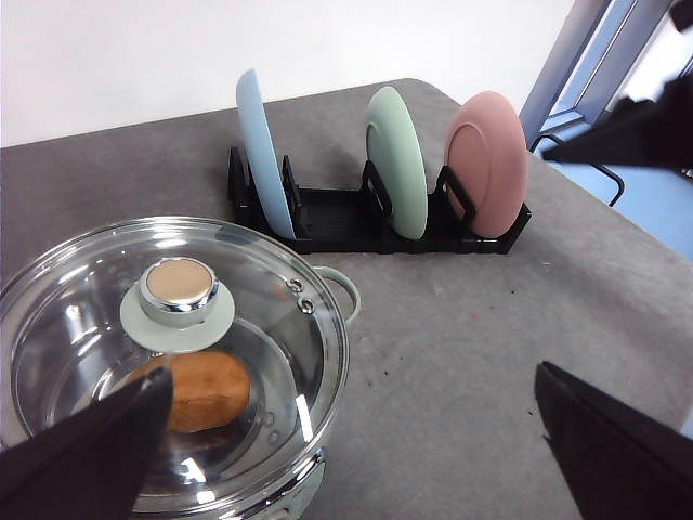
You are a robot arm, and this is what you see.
Question: Looking at the blue plate at (249,100), how wide is it in centimeters? Return JSON.
Answer: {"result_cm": 2.9}

Question: Who's closer to the camera, the blue plate at (249,100) or the pink plate at (484,151)? Return JSON.
Answer: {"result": "blue plate"}

Question: How long does the blue plate at (249,100) measure from end to end in centimeters? Return JSON.
Answer: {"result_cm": 17.7}

Question: depth from camera for the green plate at (393,148)
Measure in centimeters. Return JSON.
Answer: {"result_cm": 56.9}

